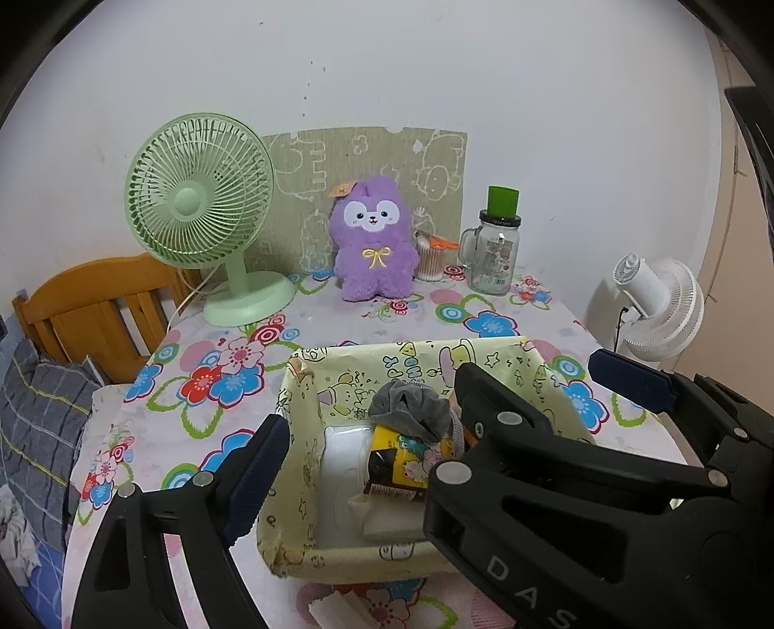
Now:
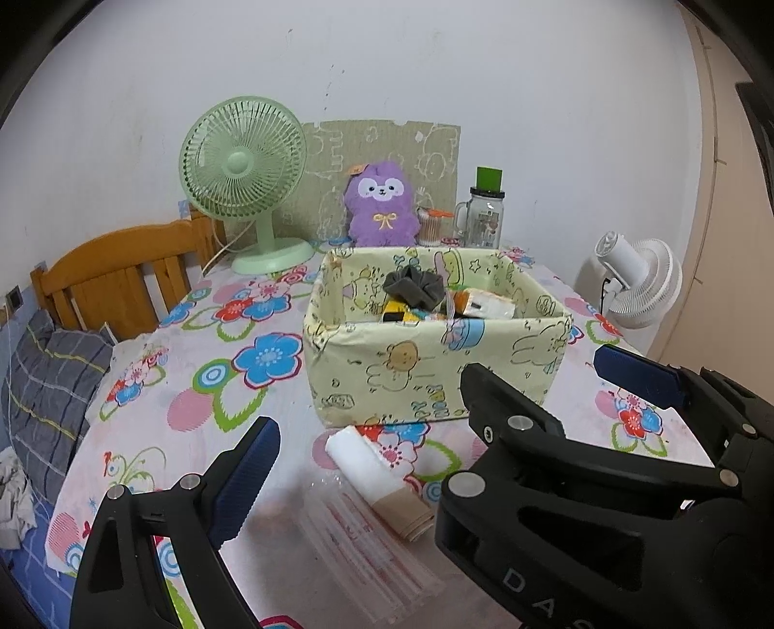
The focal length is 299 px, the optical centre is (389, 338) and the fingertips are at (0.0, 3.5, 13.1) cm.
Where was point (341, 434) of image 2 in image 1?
[324, 603]
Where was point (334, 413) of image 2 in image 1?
[312, 571]
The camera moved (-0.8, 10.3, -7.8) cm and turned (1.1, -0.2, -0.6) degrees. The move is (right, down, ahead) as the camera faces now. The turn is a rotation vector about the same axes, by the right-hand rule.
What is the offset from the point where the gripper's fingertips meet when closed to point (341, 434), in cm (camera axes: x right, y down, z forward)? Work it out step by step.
Same point in image 1: (324, 603)
Lens distortion: too large to triangulate
Depth by eye ≈ 20.6 cm
Right of the camera ≈ -3.5 cm
Down from the camera ≈ 7.0 cm
Offset = (right, down, depth) - fingertips = (-3.5, 7.0, 20.6) - (0.0, 3.5, 13.1) = (-3.5, 3.5, 7.5) cm
Would closing now pinch that exact spot? no
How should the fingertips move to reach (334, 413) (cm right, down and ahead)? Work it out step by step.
Same point in image 1: (312, 571)
Lens distortion: too large to triangulate
Depth by eye ≈ 21.7 cm
Right of the camera ≈ -4.2 cm
Down from the camera ≈ 5.7 cm
Offset = (right, down, depth) - fingertips = (-4.2, 5.7, 21.7) - (0.0, 3.5, 13.1) = (-4.2, 2.2, 8.6) cm
Would closing now pinch that exact spot? no
